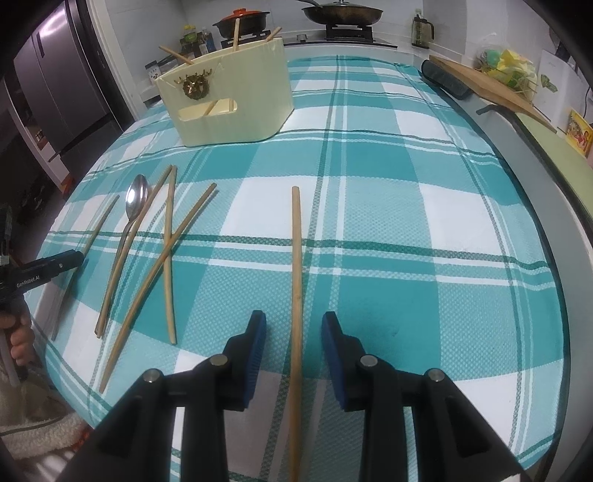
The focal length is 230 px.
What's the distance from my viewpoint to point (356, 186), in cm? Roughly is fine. Roughly 19 cm.
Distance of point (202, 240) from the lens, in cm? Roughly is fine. Roughly 19 cm.
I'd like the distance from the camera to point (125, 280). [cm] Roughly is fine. Roughly 18 cm.
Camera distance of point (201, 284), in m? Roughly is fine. Roughly 0.17 m.
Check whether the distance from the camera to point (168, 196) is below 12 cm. No.
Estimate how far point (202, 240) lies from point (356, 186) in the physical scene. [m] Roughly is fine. Roughly 0.15 m.
